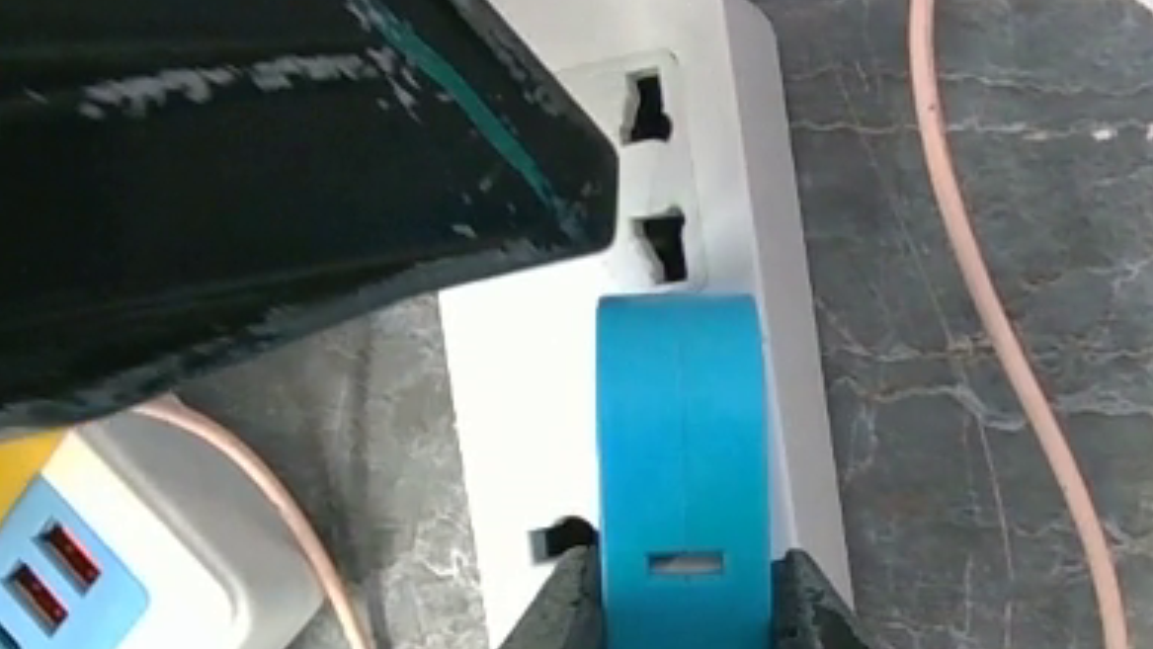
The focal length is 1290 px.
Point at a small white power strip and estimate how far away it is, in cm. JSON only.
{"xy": [647, 40], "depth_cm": 17.5}
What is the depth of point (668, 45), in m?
0.174
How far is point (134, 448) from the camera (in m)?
0.209
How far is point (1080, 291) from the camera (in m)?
0.195
